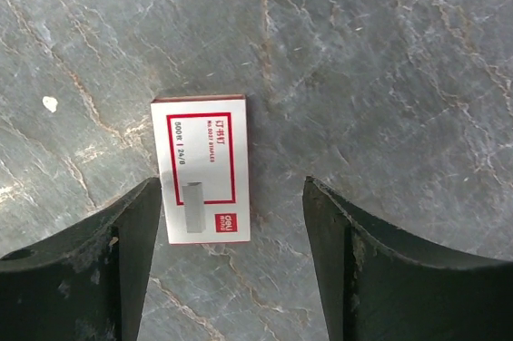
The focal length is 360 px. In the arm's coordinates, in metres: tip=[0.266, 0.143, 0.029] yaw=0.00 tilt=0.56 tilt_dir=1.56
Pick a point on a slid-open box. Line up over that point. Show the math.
Slid-open box: pixel (200, 131)
Spot straight below the gripper: (230, 178)
Error right in the picture ≈ -0.013 m
Error up in the picture ≈ 0.022 m
Picture right, in the arm's axes = (cos(yaw), sin(yaw)) = (cos(0.00), sin(0.00)) = (1.000, 0.000)
Picture up, in the arm's axes = (-sin(yaw), cos(yaw)) = (0.000, 1.000)
Move = error right * picture right + error up * picture up = -0.013 * (1.000, 0.000) + 0.022 * (0.000, 1.000) = (-0.013, 0.022) m
Target = tip + move = (0.266, 0.143) + (-0.013, 0.022) = (0.253, 0.165) m
Distance to move = sqrt((-0.013)^2 + 0.022^2) = 0.026 m
Lined up before moving (within 0.02 m)? 0.026 >= 0.02, so no
